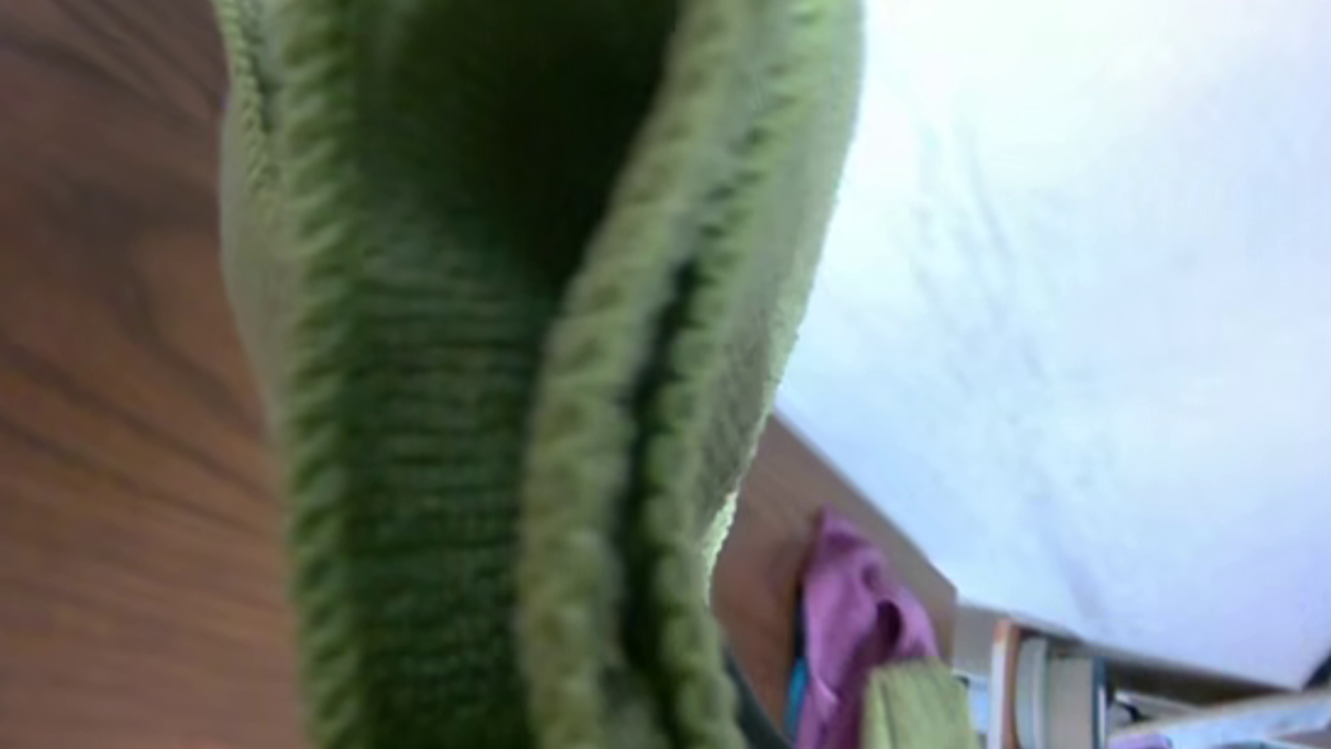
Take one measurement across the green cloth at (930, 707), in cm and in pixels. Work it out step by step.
Physical size ≈ 6.3 cm
Opposite edges: (866, 707), (966, 707)
Size in pixels = 966 - 866 = 100 px
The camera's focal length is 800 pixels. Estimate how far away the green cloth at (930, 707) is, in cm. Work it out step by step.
Distance from the camera = focal length × physical size / size in pixels = 800 × 6.3 / 100 = 50.4 cm
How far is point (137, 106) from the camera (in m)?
0.204
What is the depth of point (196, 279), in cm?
21.6
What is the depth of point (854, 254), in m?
0.392
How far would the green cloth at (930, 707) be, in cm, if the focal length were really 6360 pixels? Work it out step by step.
Distance from the camera = focal length × physical size / size in pixels = 6360 × 6.3 / 100 = 400.7 cm
